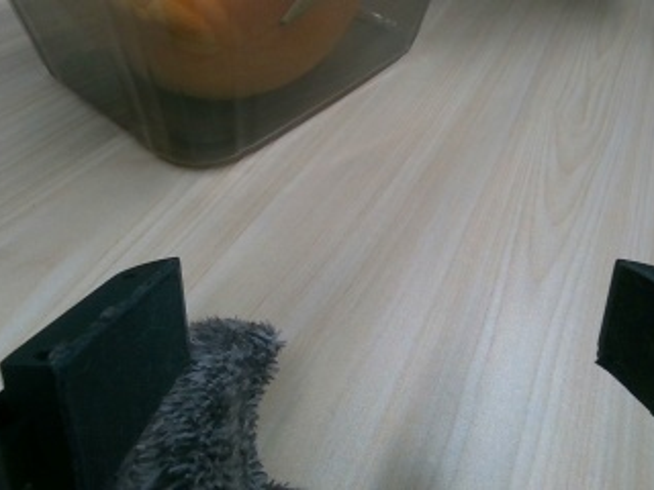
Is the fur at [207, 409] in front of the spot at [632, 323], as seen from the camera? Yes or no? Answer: no
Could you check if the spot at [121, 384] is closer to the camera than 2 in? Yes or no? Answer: no
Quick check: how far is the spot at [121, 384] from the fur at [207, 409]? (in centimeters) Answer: About 3.8 cm, straight-line.
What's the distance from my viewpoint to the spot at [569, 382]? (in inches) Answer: 6.3 in.
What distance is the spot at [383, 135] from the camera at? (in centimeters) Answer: The depth is 23.5 cm.
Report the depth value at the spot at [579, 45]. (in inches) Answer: Roughly 12.8 in.
